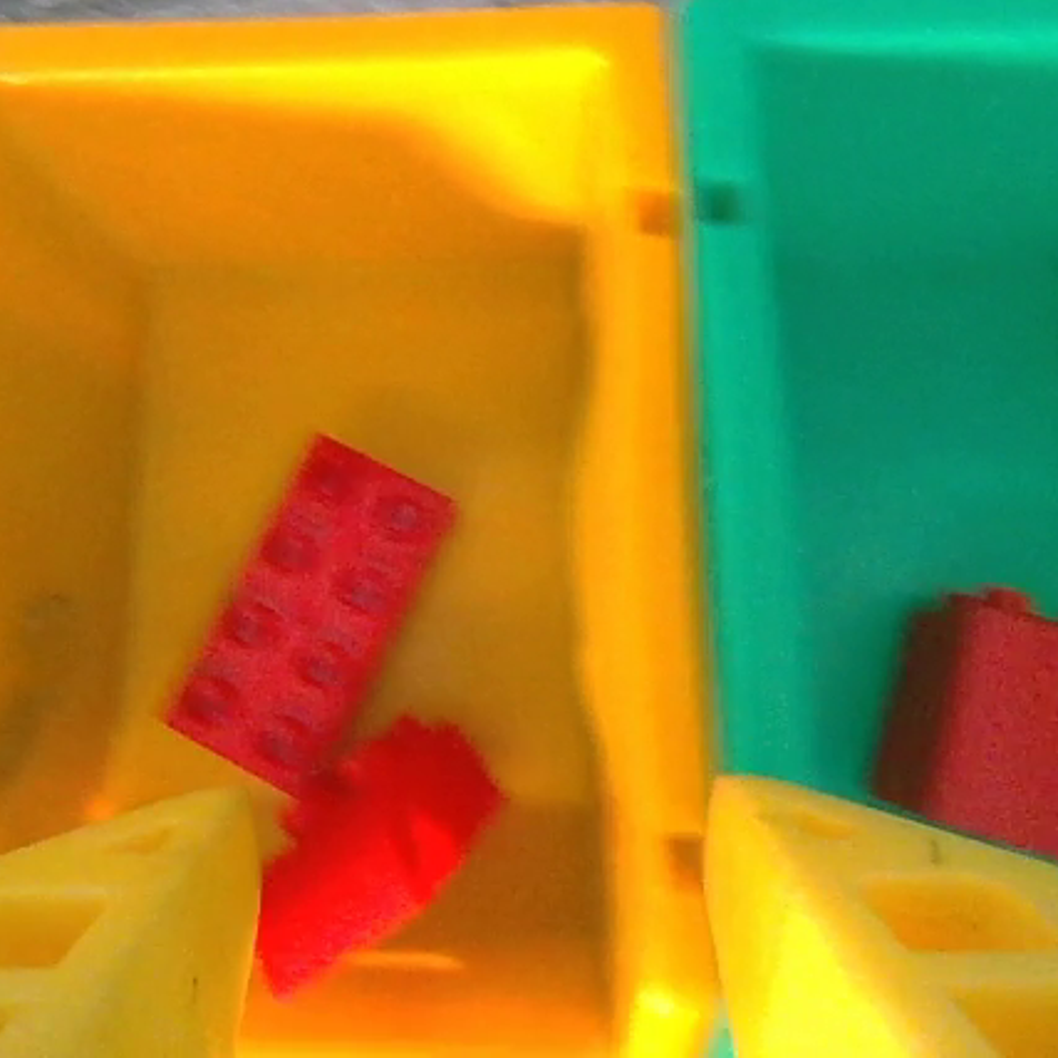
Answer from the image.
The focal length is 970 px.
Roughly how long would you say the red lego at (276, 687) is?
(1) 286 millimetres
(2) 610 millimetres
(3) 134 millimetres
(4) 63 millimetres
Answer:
(4)
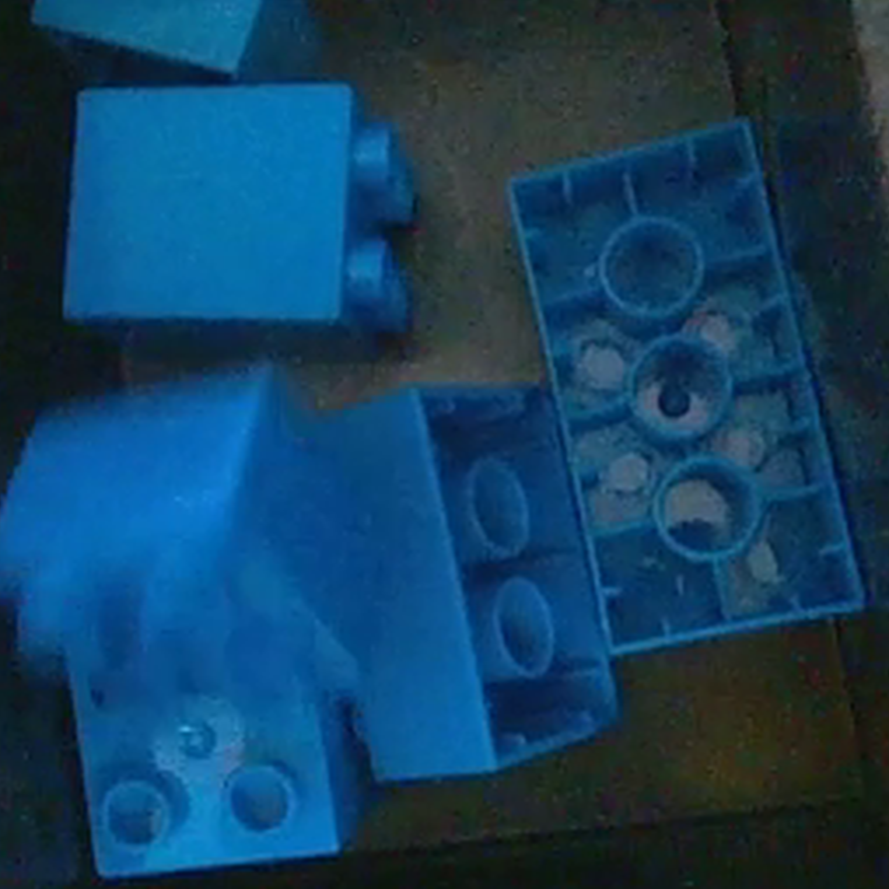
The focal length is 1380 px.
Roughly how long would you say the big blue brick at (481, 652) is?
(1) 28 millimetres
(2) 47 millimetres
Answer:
(2)
